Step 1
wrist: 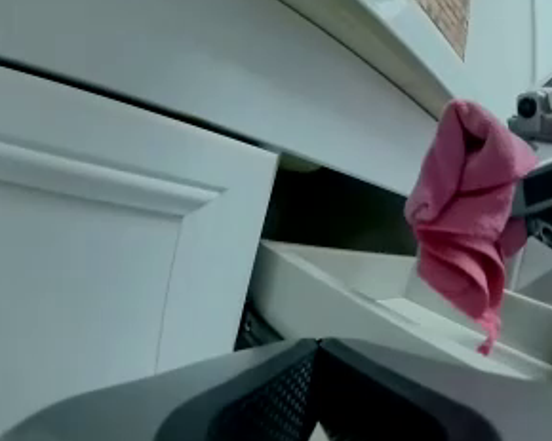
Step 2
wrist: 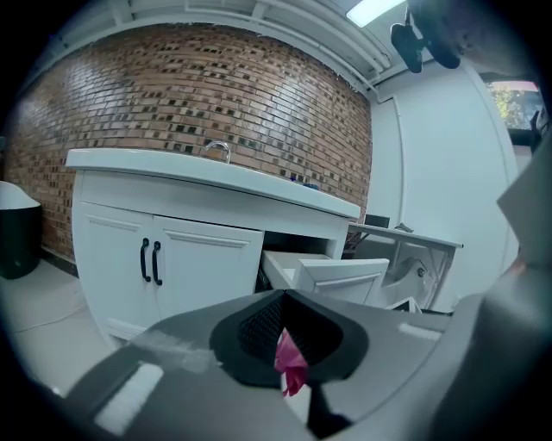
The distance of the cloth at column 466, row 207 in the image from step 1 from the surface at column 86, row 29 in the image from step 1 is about 20.9 cm.
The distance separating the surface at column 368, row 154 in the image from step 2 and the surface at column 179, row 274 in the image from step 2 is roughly 176.9 cm.
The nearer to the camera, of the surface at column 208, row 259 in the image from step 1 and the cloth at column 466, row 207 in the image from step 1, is the cloth at column 466, row 207 in the image from step 1.
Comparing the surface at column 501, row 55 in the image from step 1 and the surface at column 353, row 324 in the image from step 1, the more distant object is the surface at column 501, row 55 in the image from step 1.
